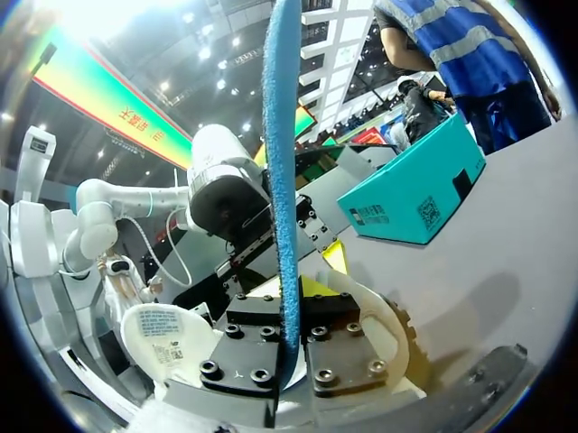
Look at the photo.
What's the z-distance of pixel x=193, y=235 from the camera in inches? Depth: 101.4 inches.
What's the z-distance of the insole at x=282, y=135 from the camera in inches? Depth: 2.3 inches.
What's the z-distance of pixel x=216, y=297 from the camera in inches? Depth: 95.0 inches.
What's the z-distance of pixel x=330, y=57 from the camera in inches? Depth: 200.1 inches.
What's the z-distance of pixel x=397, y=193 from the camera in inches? Depth: 10.5 inches.
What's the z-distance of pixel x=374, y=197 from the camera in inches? Depth: 13.6 inches.
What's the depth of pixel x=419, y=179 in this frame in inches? The depth is 10.1 inches.
